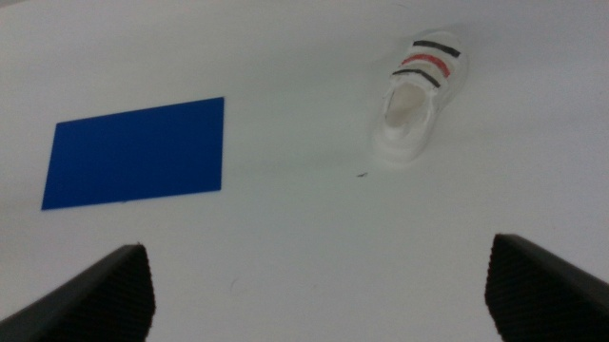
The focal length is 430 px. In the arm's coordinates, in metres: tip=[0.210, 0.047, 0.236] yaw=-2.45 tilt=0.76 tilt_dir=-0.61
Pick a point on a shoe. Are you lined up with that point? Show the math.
Shoe: pixel (417, 100)
Where the gripper would land if lowered vertically: (389, 320)
Gap right in the picture ≈ 0.037 m
Gap up in the picture ≈ 0.175 m
Picture right, in the arm's axes = (cos(yaw), sin(yaw)) = (cos(-2.45), sin(-2.45)) = (-0.770, -0.638)
Picture up, in the arm's axes = (-sin(yaw), cos(yaw)) = (0.638, -0.770)
Move = gap right × picture right + gap up × picture up = 0.037 × (-0.770, -0.638) + 0.175 × (0.638, -0.770) = (0.083, -0.158) m
Target = tip + move = (0.210, 0.047) + (0.083, -0.158) = (0.293, -0.111) m
Length of the move = √(0.083² + (-0.158)²) = 0.178 m
Lined up (within 0.02 m)? 0.178 ≥ 0.02, so no
